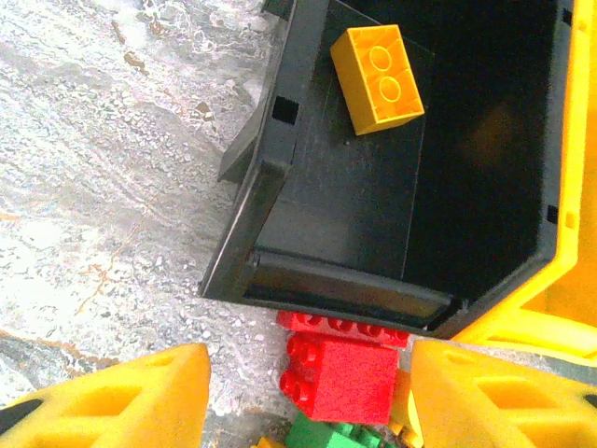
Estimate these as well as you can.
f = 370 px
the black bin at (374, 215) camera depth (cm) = 20
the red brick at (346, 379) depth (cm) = 15
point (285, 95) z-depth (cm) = 10
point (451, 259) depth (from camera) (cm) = 17
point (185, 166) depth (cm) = 16
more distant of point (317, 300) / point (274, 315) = point (274, 315)
